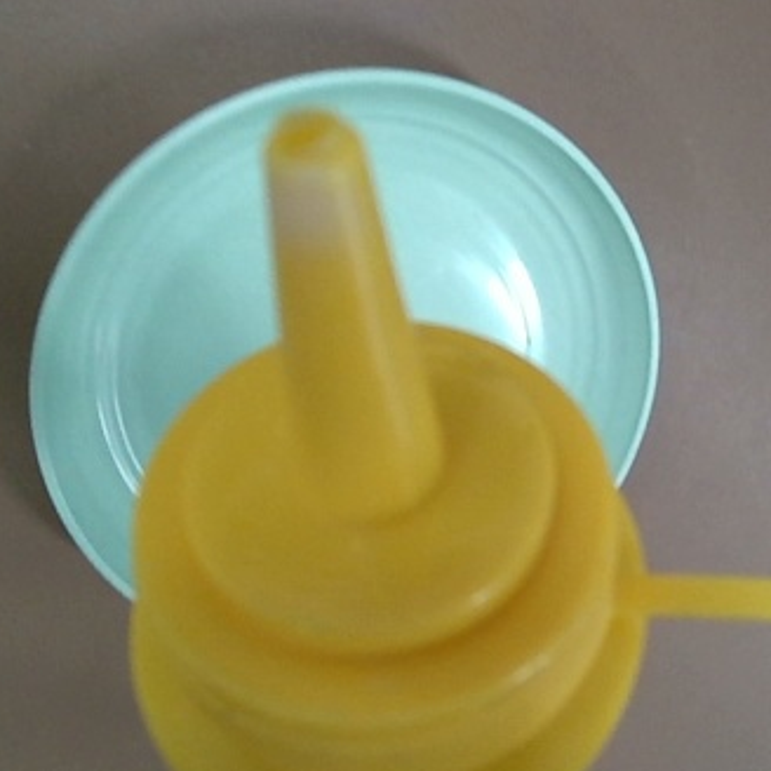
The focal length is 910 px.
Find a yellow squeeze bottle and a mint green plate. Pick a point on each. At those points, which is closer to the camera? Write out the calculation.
Yellow squeeze bottle: pixel (386, 659), depth ~ 8.0 cm
Mint green plate: pixel (518, 243), depth ~ 30.4 cm
Comparison: 8.0 < 30.4
Closer: yellow squeeze bottle
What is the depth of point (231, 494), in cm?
8.2
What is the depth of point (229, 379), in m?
0.09
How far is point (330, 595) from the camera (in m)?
0.08
